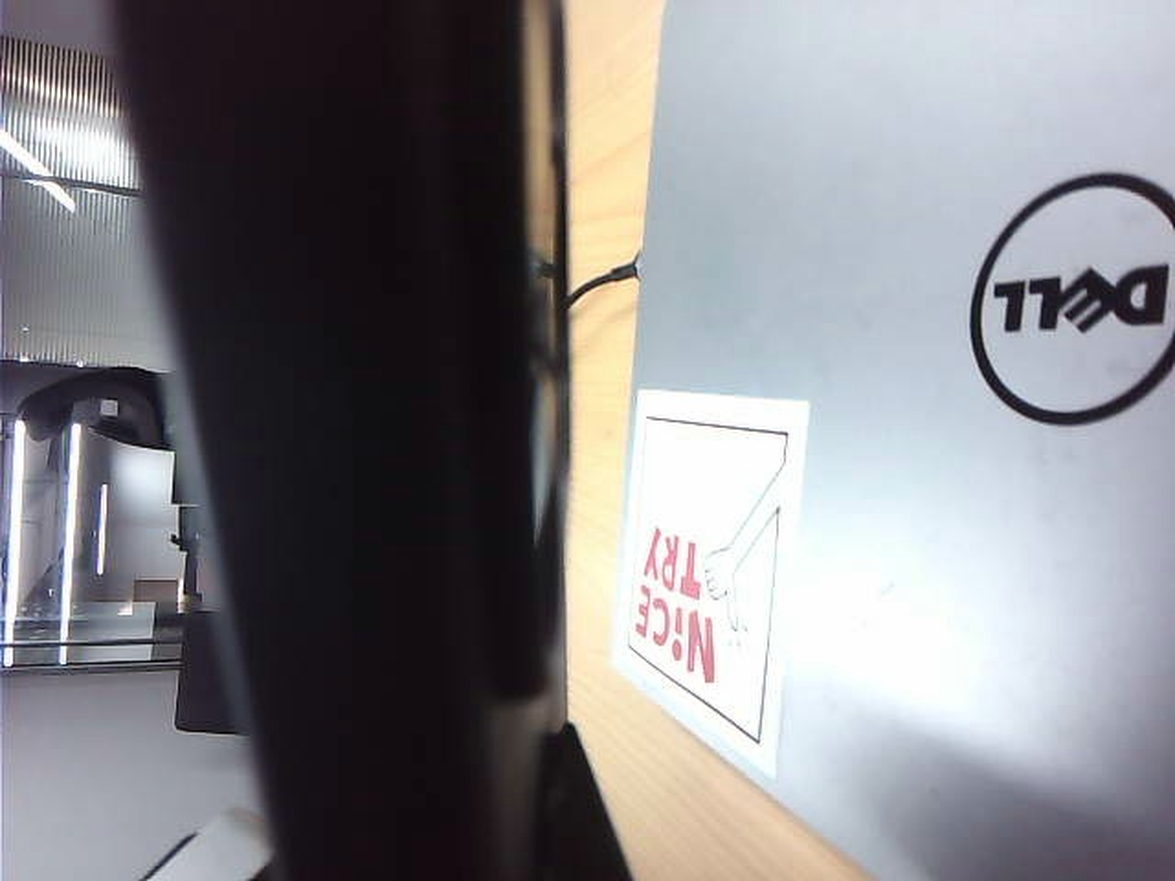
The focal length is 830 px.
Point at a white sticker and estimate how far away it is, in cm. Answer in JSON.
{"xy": [716, 468], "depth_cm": 23.0}
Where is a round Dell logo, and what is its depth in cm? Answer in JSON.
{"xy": [1071, 311], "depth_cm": 13.4}
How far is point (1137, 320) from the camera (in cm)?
12.4
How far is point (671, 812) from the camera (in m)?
0.28
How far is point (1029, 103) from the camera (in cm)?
14.4
